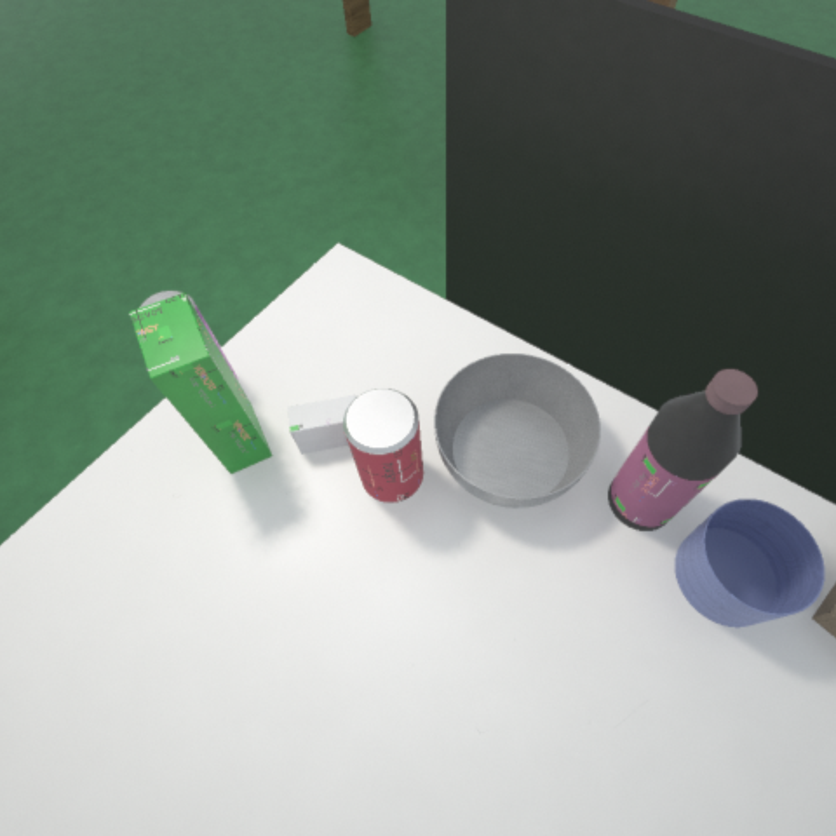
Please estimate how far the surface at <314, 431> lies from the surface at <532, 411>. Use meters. 0.238 m
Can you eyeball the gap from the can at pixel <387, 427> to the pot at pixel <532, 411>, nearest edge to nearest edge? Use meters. 0.015 m
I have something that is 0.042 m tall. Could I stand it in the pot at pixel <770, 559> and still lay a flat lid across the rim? yes
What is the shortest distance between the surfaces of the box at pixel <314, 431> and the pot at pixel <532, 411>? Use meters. 0.076 m
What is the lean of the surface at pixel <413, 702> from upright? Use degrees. 90°
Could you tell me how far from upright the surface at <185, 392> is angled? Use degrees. 0°
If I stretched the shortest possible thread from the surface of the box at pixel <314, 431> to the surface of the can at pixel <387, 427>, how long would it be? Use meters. 0.017 m
